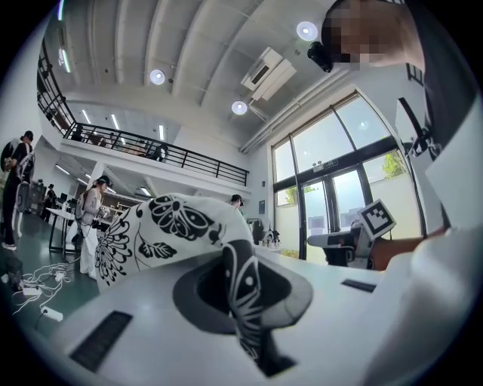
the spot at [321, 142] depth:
2.7 m
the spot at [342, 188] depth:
2.0 m
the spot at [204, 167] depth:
4.0 m
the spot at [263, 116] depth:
3.7 m
